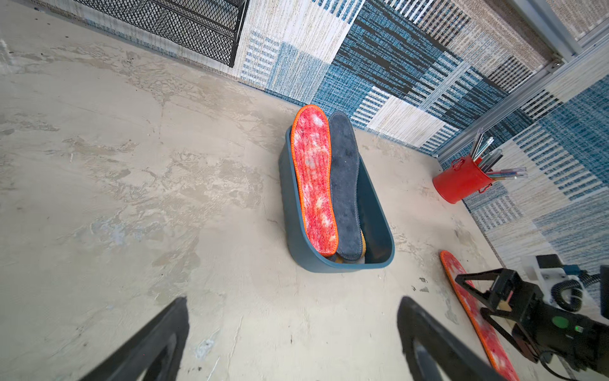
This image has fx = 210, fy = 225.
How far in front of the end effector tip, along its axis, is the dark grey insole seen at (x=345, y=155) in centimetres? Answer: 31.5 centimetres
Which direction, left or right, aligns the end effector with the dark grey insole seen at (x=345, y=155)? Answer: right
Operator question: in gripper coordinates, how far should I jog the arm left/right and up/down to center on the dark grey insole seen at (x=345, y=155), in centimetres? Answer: right 9.5 centimetres; down 4.5 centimetres
